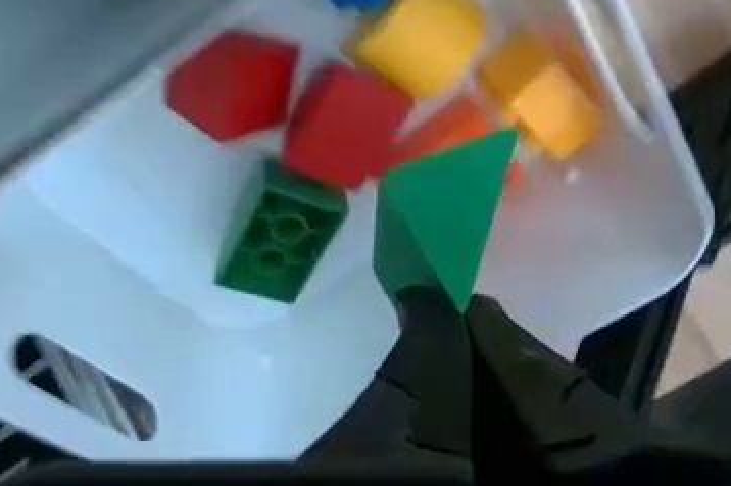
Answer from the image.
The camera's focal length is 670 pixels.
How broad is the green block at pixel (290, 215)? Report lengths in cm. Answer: Probably around 3.3cm.
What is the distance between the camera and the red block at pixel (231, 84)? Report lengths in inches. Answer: 8.1in.
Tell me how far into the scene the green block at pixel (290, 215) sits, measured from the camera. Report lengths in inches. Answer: Maybe 8.8in.
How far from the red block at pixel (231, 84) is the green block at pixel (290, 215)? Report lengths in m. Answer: 0.047m
